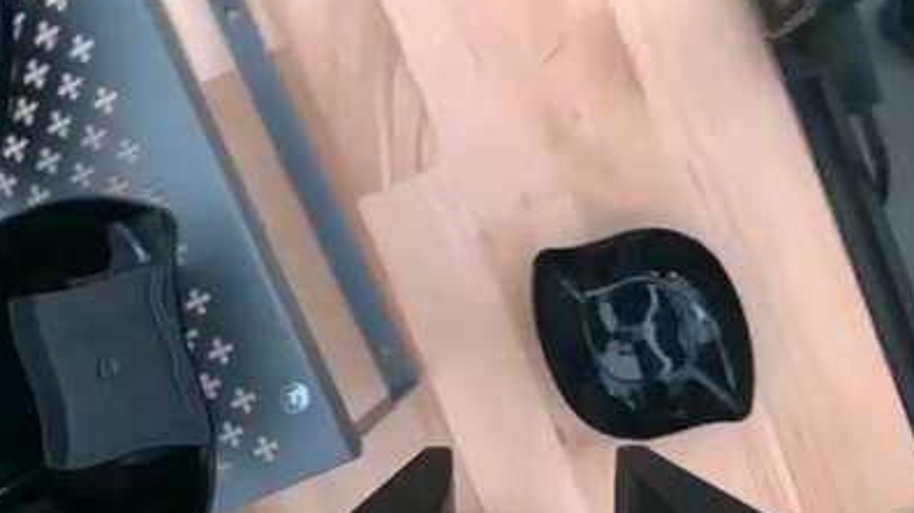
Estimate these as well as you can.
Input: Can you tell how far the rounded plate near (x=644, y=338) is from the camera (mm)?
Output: About 328 millimetres.
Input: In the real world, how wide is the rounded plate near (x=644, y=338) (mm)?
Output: About 89 millimetres.
